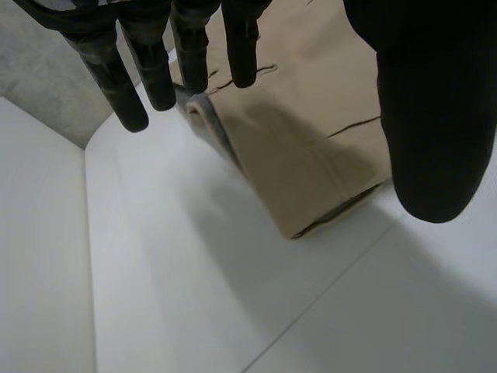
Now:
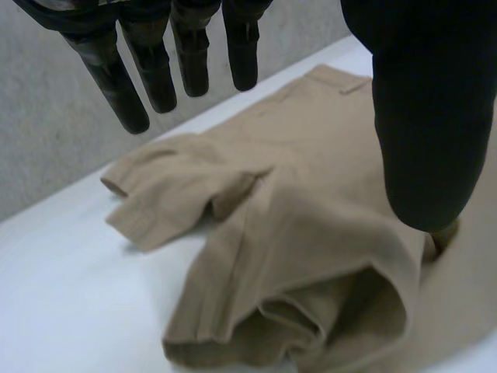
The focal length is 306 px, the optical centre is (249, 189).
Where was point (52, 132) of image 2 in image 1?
out of view
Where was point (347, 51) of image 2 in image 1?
out of view
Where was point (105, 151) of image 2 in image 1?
out of view
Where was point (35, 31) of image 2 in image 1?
out of view
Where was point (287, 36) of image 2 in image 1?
out of view
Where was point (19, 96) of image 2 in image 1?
out of view
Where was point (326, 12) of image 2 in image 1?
out of view
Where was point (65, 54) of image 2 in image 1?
out of view
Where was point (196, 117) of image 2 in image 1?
out of view
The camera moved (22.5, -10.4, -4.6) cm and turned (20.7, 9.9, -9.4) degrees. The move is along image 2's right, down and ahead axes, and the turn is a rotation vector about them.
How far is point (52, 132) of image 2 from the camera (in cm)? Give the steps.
In image 1: out of view, so can't triangulate
Estimated depth ~ 62.0 cm
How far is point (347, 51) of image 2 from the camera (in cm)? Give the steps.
In image 1: out of view, so can't triangulate
Estimated depth ~ 76.5 cm
